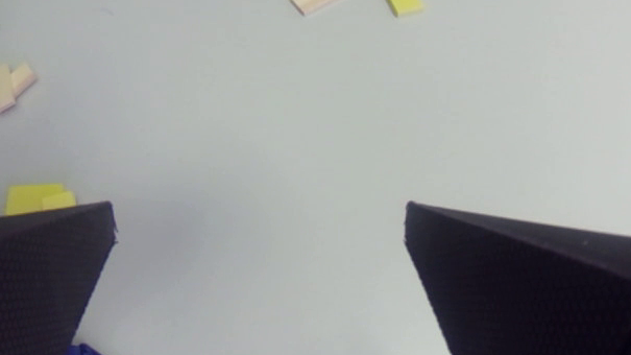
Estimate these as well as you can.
> Let me know the depth of point <169, 150>. Answer in mm. A rough figure will do.
approximately 283mm
> Which is further off, point <512, 83> or point <315, 269>?
point <512, 83>
> I want the one farther from the camera, point <29, 236> or point <26, 43>.
point <26, 43>
> Can you tell how far point <362, 234> is from the camera, in mm? A rough figure will do.
approximately 264mm
> distance from point <29, 236> to point <169, 150>, in mm? A rough figure will do.
approximately 216mm
> Could you tell me how far apart point <253, 90> and point <512, 83> really are, in mm? A rough figure will do.
approximately 173mm
